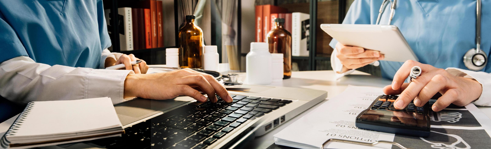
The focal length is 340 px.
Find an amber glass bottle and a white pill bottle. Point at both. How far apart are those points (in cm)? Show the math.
Amber glass bottle: pixel (281, 45), depth ~ 100.1 cm
White pill bottle: pixel (258, 64), depth ~ 85.6 cm
Offset in the image plane ~ 9.3 cm
Depth offset = 100.1 - 85.6 = 14.5 cm
Distance = sqrt(offset in the image plane**2 + depth offset**2) = sqrt(9.3**2 + 14.5**2) = 17.2 cm
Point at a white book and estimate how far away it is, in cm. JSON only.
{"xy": [300, 34], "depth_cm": 164.8}
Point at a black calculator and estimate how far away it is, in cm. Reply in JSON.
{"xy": [395, 118], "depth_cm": 45.1}
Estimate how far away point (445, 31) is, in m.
0.932
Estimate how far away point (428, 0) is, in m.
0.957
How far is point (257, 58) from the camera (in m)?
0.838
